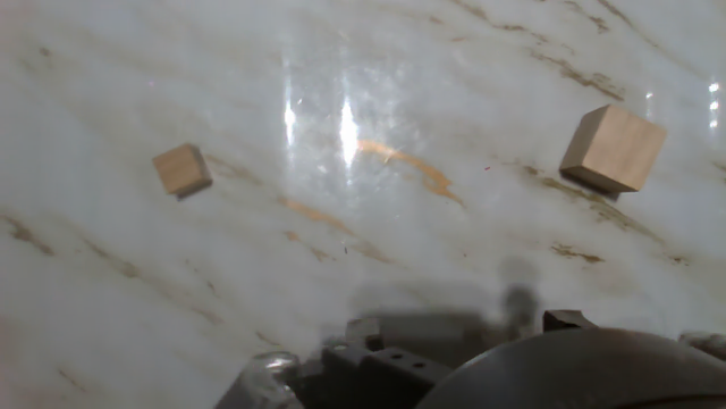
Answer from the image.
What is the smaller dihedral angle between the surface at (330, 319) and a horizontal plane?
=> 0 degrees
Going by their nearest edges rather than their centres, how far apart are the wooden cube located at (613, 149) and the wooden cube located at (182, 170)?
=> 278 millimetres
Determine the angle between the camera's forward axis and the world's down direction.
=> 1 degree
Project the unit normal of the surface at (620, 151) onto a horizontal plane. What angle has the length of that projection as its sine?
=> 2 degrees
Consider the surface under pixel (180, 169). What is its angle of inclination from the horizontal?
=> 2 degrees
